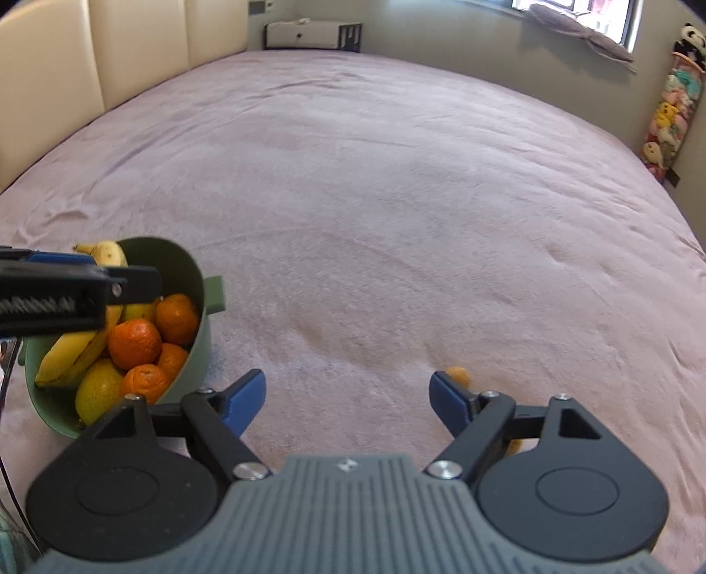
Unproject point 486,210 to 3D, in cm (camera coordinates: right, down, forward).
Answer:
(20.5, -12.9, 45.1)

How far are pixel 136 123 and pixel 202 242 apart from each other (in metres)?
0.631

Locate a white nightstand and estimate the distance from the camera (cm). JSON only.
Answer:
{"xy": [304, 35], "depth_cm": 143.8}

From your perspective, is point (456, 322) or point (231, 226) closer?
point (456, 322)

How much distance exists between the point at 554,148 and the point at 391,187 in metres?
0.573

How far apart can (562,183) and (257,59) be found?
1.275m

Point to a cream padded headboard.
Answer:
(132, 43)

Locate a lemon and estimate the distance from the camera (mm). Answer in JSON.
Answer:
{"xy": [99, 388], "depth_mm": 197}

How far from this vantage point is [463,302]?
33.7 cm

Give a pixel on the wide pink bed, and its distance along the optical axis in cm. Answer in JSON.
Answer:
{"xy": [374, 176], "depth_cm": 48.8}

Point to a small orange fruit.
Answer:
(459, 375)

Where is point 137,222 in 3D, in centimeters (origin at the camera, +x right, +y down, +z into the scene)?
(-30.5, -10.8, 39.8)

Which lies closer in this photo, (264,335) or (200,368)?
(200,368)

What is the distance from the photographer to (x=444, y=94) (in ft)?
2.786

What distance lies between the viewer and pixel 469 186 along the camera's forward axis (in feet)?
1.615

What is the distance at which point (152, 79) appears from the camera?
892mm

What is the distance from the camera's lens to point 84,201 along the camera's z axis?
43.7 centimetres

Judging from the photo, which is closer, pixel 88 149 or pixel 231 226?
pixel 231 226

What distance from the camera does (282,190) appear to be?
45.3cm

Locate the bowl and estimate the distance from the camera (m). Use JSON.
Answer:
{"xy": [196, 283], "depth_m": 0.254}

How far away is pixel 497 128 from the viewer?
0.703m

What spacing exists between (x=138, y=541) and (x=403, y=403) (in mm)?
252

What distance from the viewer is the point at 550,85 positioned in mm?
1482
